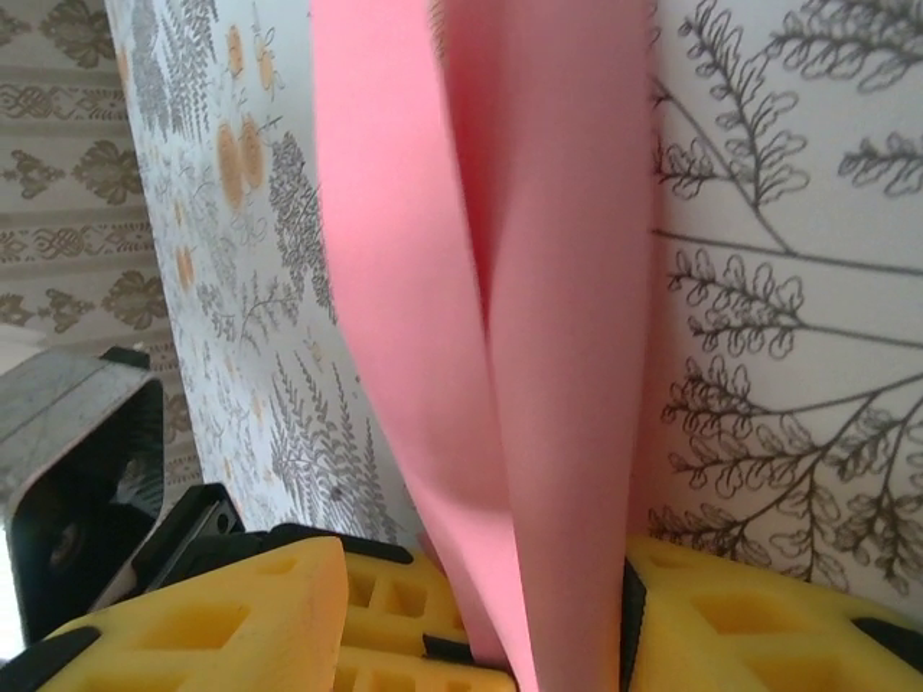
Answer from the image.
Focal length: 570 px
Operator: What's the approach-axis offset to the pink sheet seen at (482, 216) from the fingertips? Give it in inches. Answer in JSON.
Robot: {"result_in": 0.4}
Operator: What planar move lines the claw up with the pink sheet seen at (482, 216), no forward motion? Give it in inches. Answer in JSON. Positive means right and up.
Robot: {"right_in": 0.0, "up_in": 2.1}
